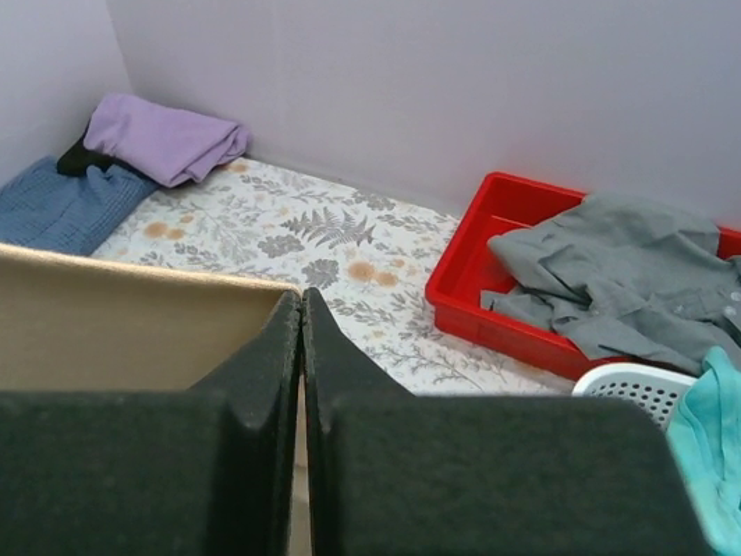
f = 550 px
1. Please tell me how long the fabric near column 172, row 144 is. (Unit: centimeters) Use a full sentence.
Based on the photo, the length of the fabric near column 172, row 144 is estimated at 26.4 cm.
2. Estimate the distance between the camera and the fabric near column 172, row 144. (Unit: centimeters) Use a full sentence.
Looking through the camera, the fabric near column 172, row 144 is about 97.5 cm away.
